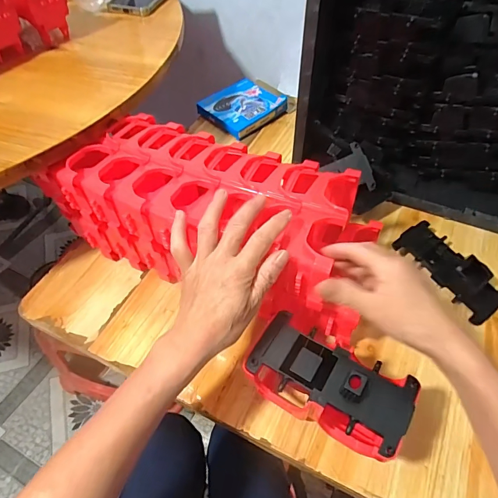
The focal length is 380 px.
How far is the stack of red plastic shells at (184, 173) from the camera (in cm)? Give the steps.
Endpoints: (47, 194), (358, 316)
Real size ≈ 42.6 cm
Size in pixels = √((358 − 47)² + (316 − 194)²) = 334 px
Depth = focal length × real size ÷ size in pixels = 380 × 42.6 ÷ 334 = 48.5 cm
